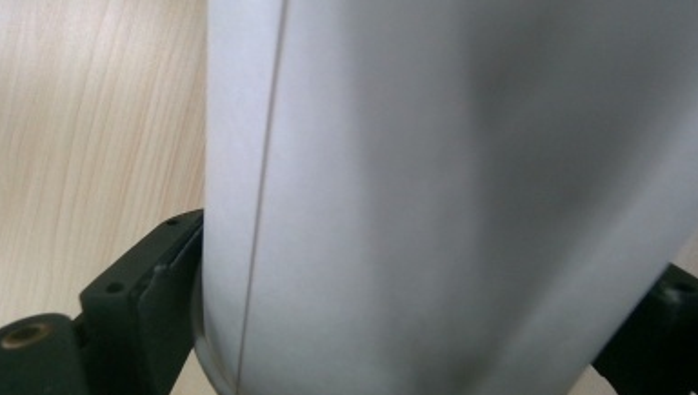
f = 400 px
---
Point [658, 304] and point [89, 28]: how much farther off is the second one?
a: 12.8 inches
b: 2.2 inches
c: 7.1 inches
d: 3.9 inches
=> c
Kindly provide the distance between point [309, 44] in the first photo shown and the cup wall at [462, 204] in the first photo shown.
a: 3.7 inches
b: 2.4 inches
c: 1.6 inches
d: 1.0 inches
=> d
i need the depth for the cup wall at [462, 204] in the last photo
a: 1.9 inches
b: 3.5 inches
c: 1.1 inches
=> a
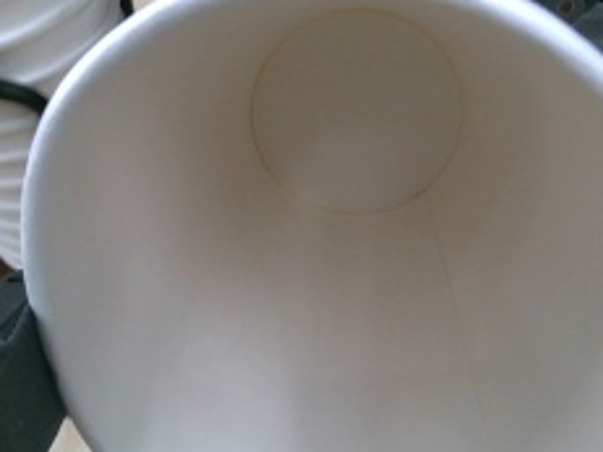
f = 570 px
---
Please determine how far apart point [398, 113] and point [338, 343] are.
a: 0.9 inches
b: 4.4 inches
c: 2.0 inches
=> c
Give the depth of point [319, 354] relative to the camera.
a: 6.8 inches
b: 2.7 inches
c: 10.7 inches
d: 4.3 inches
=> d
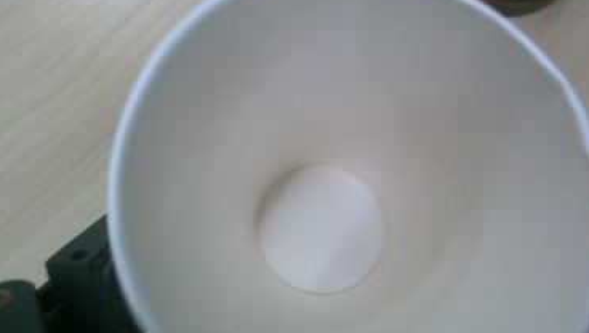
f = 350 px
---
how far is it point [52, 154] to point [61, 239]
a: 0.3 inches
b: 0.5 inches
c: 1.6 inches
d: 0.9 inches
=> c
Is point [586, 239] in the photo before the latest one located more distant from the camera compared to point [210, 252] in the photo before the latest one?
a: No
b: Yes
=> a
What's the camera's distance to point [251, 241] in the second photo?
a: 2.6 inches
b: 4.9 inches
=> b
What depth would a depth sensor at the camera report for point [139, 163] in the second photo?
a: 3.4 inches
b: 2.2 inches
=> a
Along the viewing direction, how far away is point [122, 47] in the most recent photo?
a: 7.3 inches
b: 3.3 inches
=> a
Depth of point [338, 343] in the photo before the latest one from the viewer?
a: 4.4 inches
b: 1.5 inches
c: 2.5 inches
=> a
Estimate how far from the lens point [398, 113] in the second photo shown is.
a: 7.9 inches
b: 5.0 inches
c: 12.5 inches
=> b
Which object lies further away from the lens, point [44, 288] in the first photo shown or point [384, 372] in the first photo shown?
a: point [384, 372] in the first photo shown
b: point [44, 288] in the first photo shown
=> b
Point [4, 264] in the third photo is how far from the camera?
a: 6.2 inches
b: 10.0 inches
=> a
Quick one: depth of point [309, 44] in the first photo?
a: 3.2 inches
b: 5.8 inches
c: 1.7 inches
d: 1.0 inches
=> c
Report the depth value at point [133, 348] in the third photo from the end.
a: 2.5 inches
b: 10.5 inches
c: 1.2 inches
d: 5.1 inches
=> a
